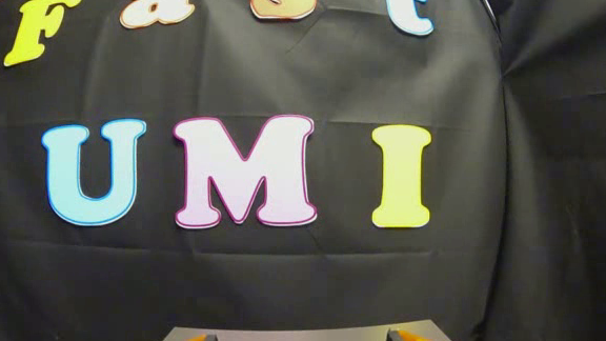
1. how far away is the surface at (128, 76) from the camera in this shot
[1] 154.5 centimetres
[2] 85.2 centimetres
[3] 280.2 centimetres
2
2. how far away is the surface at (135, 48) from the camera in this shot
[1] 9.9 centimetres
[2] 41.8 centimetres
[3] 20.3 centimetres
[4] 86.2 centimetres
4
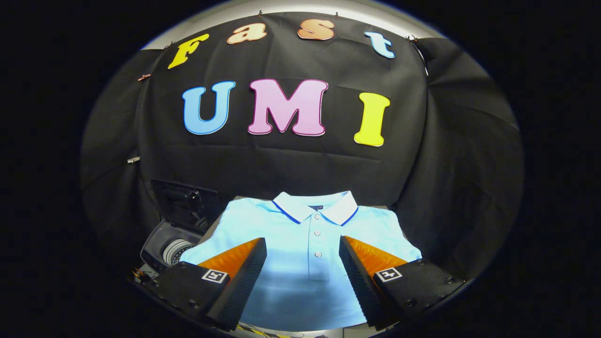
3. how far away is the light blue polo shirt at pixel (305, 239) from the camera in this shot
[1] 10.8 centimetres
[2] 23.3 centimetres
2
4. how far away is the surface at (208, 244) from the camera in this shot
[1] 18.2 centimetres
[2] 12.4 centimetres
1
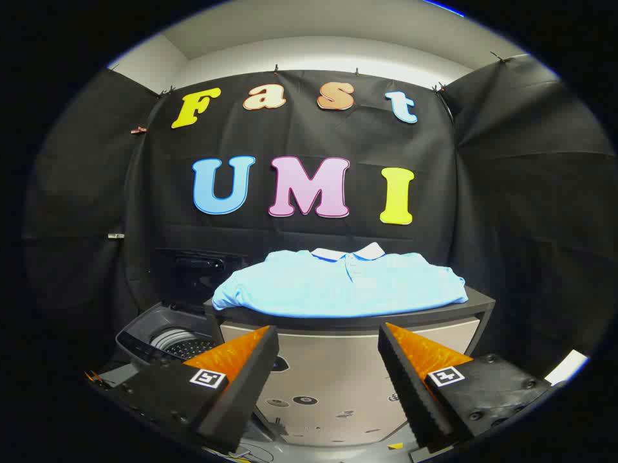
5. how far away is the light blue polo shirt at pixel (341, 283) from the camera in this shot
[1] 8.3 centimetres
[2] 16.0 centimetres
[3] 59.5 centimetres
[4] 30.8 centimetres
4
6. how far away is the surface at (293, 260) from the camera in this shot
[1] 43.5 centimetres
[2] 91.2 centimetres
[3] 400.5 centimetres
[4] 191.2 centimetres
1
